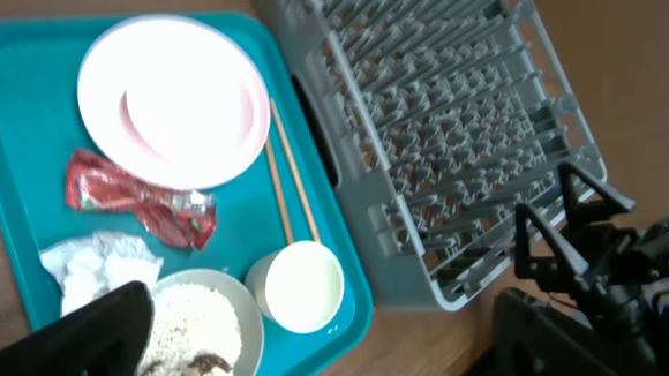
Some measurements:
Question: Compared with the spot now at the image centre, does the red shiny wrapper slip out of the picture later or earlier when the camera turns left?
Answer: later

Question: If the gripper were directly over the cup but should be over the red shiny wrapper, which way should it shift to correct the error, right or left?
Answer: left

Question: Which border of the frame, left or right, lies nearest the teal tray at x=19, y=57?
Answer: left

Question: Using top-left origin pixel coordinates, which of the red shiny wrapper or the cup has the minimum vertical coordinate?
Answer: the red shiny wrapper

